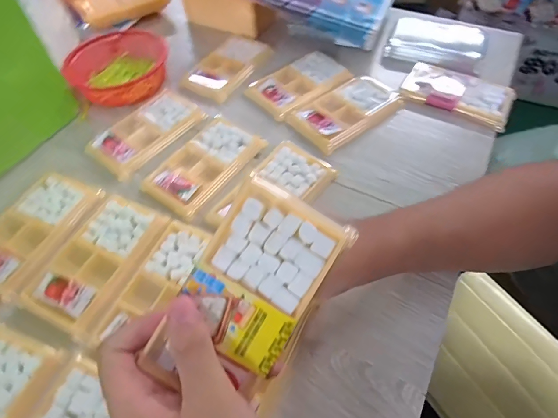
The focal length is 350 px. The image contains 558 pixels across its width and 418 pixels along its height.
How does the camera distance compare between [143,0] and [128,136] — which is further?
[143,0]

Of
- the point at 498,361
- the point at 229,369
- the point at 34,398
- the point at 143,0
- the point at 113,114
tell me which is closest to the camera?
the point at 229,369

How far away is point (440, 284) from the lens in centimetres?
32.3

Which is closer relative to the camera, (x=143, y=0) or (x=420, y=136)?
(x=420, y=136)

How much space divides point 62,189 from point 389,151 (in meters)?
0.373

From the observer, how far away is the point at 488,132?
1.380 ft

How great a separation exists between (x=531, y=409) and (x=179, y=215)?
1.384 ft

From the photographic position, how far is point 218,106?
0.473 meters

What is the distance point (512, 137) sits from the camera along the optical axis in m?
0.762

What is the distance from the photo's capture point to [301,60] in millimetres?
502

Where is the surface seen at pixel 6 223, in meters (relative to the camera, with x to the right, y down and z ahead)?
(-0.286, 0.015, 0.373)

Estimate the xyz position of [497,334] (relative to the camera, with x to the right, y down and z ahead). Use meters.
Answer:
(0.251, 0.144, 0.405)

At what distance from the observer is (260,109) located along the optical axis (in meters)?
0.460

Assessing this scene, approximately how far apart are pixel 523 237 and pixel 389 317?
12.9 centimetres

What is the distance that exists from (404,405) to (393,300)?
81mm

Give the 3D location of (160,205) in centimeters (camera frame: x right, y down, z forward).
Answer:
(-12.7, -0.4, 38.0)

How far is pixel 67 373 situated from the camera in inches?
11.42

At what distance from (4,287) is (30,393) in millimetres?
108

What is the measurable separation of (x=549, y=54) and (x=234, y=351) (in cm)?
149.4

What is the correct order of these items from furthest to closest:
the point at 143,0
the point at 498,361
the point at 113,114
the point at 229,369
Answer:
the point at 143,0 → the point at 113,114 → the point at 498,361 → the point at 229,369

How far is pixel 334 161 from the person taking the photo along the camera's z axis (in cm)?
40.2

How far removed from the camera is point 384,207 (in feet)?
1.216

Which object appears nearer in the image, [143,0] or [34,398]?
[34,398]
